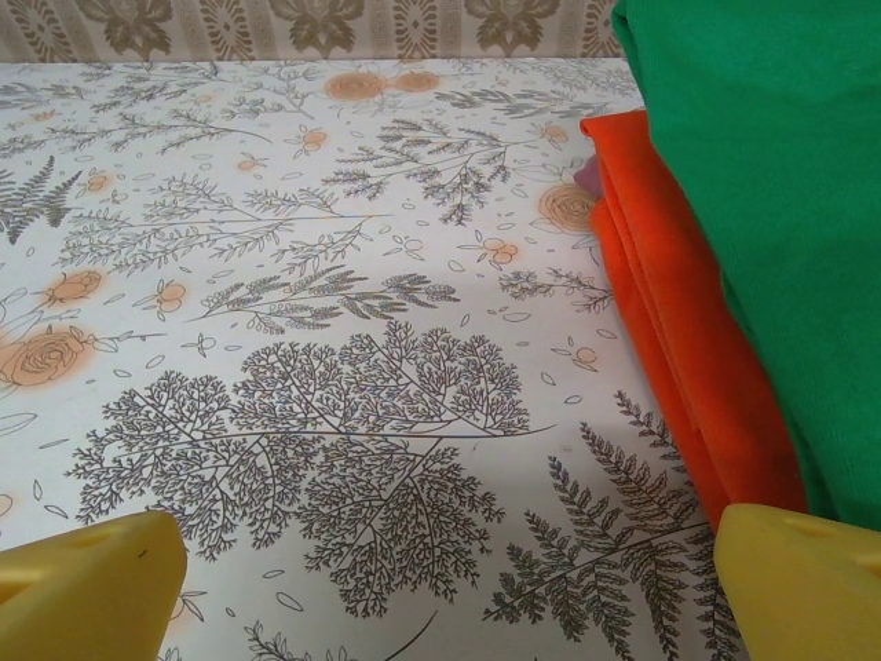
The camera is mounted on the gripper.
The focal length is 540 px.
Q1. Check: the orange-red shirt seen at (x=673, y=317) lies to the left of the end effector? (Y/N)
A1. N.

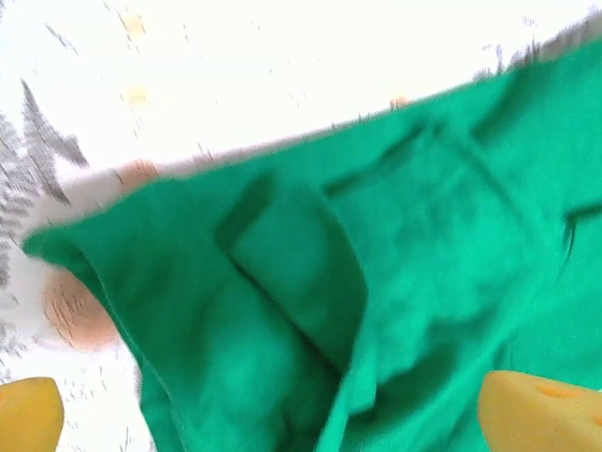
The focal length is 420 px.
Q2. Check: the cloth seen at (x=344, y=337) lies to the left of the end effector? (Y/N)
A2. N.

